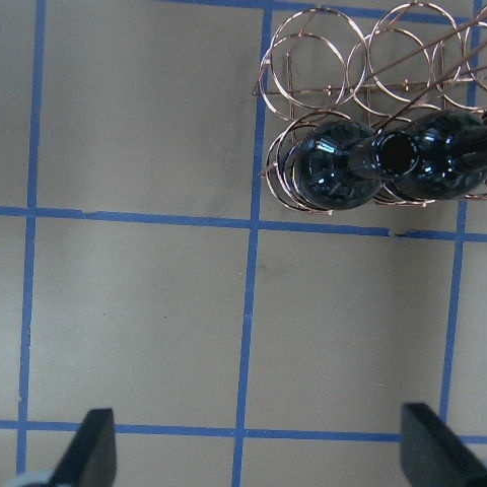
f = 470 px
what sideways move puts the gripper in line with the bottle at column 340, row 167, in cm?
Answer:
Right 7.5 cm.
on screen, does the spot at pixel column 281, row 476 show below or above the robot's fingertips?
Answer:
Below.
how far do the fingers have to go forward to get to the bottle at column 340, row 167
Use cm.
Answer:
19.5 cm.
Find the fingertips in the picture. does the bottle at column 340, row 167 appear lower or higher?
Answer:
Higher.
